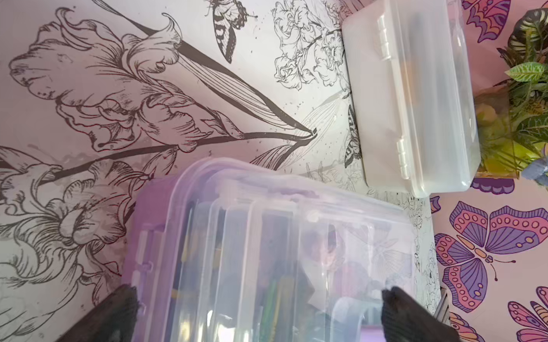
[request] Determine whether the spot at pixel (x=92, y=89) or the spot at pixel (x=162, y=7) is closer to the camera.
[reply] The spot at pixel (x=92, y=89).
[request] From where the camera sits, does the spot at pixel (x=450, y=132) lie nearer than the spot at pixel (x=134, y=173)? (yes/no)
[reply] No.
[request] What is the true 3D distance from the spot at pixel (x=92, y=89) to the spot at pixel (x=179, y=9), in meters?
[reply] 0.094 m.
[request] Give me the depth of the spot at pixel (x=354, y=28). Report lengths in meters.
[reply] 0.366 m.
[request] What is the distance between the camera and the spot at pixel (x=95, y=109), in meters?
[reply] 0.155 m.
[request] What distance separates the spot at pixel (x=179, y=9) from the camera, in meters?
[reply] 0.197 m.
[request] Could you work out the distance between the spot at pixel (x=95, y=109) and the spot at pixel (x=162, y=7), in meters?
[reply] 0.090 m.
